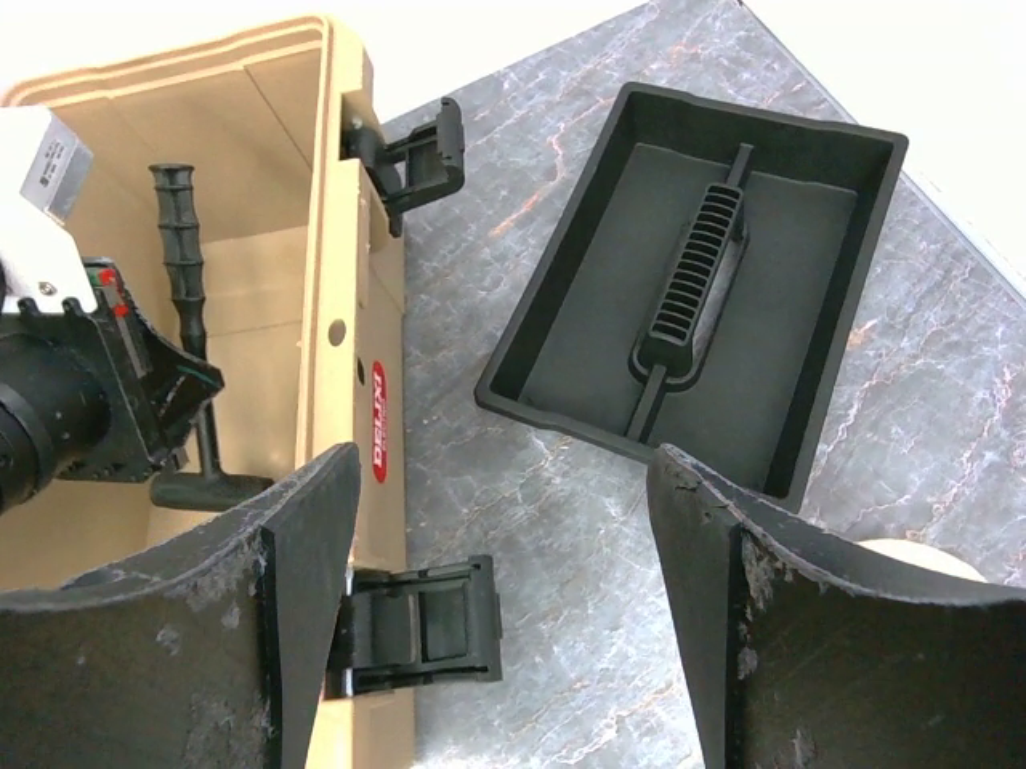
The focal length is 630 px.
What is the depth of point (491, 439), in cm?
44.2
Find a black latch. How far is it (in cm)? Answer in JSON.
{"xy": [414, 628], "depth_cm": 27.7}
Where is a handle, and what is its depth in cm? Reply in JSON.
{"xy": [177, 209], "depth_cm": 33.9}
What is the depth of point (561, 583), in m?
0.397
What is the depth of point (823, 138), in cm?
43.9
